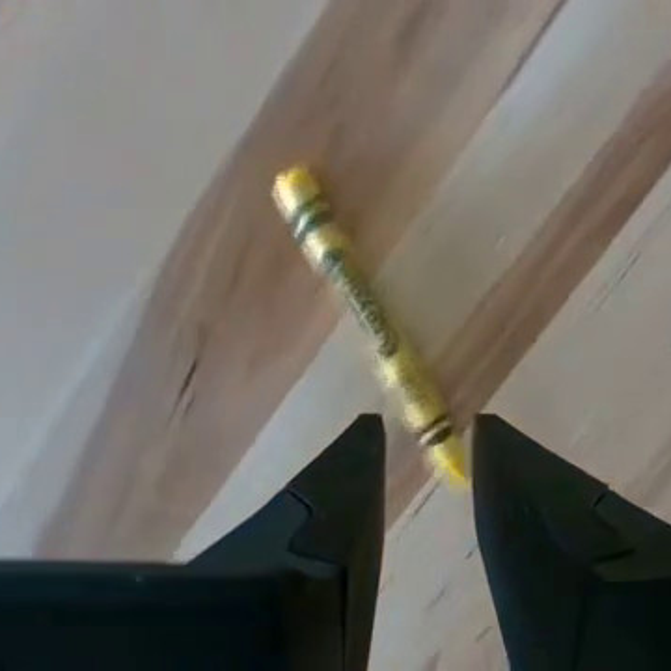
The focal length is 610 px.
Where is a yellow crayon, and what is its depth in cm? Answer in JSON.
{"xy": [323, 241], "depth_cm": 14.3}
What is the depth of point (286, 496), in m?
0.072
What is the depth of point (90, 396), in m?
0.150
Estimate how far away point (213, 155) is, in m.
0.139
